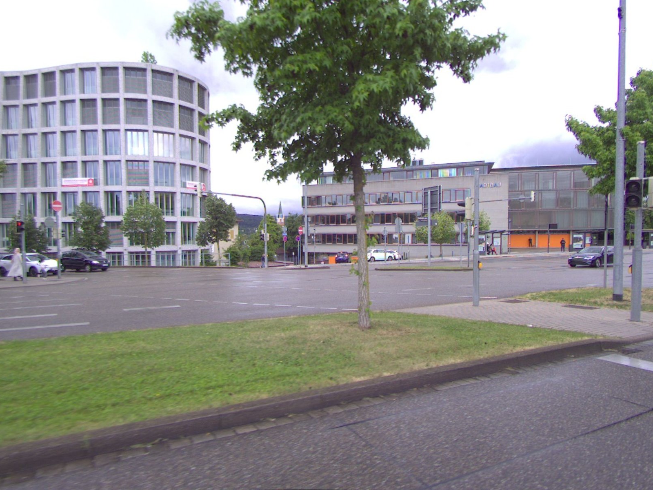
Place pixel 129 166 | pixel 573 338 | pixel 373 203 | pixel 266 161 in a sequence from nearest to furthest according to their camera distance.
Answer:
pixel 573 338 → pixel 266 161 → pixel 129 166 → pixel 373 203

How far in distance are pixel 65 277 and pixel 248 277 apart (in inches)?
380

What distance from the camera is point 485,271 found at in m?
22.0

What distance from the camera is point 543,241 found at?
73.7m

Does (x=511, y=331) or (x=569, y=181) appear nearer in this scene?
(x=511, y=331)

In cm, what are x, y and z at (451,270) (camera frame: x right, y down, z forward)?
(707, 137, 2324)

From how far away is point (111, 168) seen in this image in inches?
1907

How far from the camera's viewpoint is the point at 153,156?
49046 mm

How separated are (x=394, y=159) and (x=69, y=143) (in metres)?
54.4

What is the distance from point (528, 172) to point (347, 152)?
74786 millimetres

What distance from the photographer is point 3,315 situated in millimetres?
8719

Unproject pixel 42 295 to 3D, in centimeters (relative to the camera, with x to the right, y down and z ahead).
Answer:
(-894, 154, 1223)

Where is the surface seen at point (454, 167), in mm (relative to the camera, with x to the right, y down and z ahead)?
(20183, -11839, 64814)

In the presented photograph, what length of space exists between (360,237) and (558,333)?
3432mm

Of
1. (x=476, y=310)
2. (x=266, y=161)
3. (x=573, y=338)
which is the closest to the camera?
(x=573, y=338)

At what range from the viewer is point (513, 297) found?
1174 cm

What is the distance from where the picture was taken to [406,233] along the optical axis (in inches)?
2394

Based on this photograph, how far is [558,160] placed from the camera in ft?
233

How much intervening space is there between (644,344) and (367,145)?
17.0 feet

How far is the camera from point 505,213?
60898mm

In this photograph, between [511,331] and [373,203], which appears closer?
[511,331]

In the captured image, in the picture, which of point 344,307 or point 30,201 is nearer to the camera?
point 344,307

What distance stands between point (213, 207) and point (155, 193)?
88.3 ft
